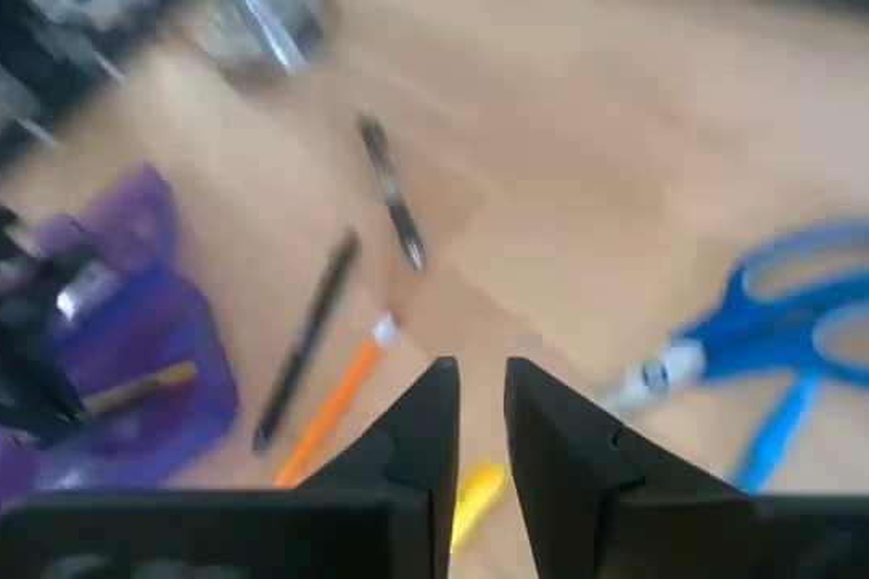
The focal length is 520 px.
Which direction, right or left, in the image should the blue-handled scissors located at column 758, row 335 be carried to place it onto the black pen located at column 327, row 295?
left
Which of the dark pen located at column 372, row 134 or the black pen located at column 327, row 295 leaves more empty space between itself and the top of the image?
the black pen
If a scanner read this picture from top to bottom, which of the orange pencil located at column 369, row 354 or the dark pen located at column 372, row 134 would get scanned first?
the dark pen
Measuring the gap starting at the black pen located at column 327, row 295 and ending at the gripper, which direction would the ruler point, from the camera's view, left or right?
right
Towing the blue-handled scissors located at column 758, row 335 and the dark pen located at column 372, row 134 away from the lens together, is the blue-handled scissors located at column 758, row 335 the trailing one?
yes
Shove the dark pen located at column 372, row 134 away from the blue-handled scissors located at column 758, row 335: does it go left or right in this picture?
left
